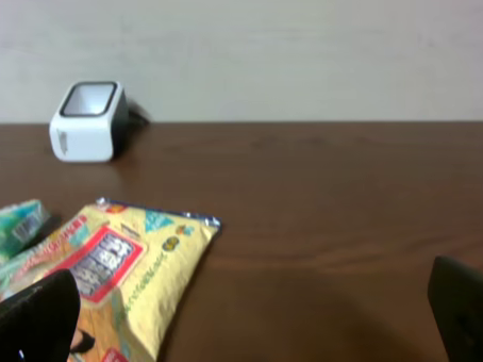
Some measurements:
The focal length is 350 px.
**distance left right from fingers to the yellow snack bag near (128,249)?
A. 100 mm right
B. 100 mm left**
B. 100 mm left

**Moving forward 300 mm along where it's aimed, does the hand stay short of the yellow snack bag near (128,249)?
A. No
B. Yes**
A. No

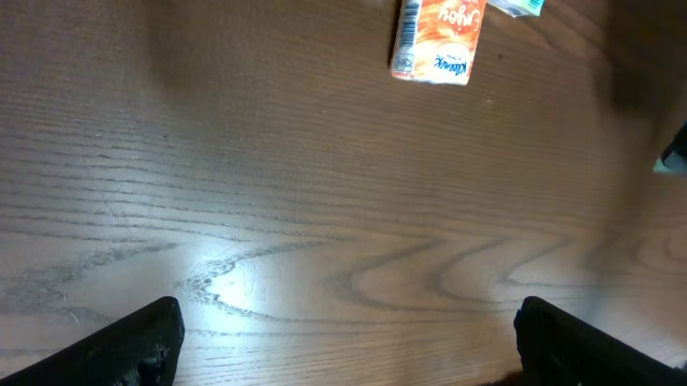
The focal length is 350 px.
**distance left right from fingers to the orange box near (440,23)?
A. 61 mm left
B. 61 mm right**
B. 61 mm right

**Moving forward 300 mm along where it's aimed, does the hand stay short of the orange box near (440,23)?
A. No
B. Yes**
A. No

